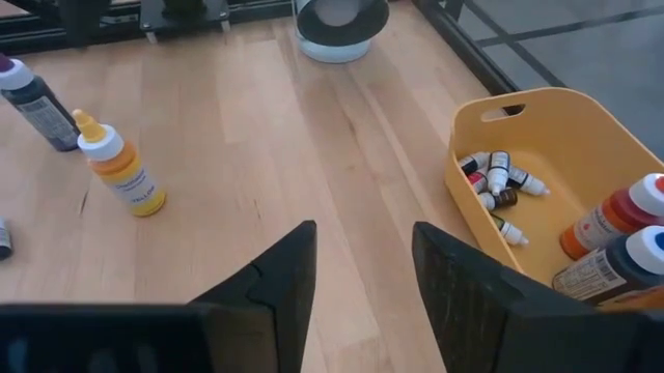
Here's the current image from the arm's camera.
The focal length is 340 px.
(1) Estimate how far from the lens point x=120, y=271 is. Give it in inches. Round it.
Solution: 12 inches
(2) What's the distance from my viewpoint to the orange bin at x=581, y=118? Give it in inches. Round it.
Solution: 13 inches
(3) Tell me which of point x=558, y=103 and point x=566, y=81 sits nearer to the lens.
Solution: point x=558, y=103
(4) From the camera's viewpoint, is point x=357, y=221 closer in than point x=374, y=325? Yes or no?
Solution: no
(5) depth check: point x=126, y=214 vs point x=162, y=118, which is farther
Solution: point x=162, y=118
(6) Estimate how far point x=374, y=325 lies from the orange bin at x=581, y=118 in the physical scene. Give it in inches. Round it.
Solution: 11 inches
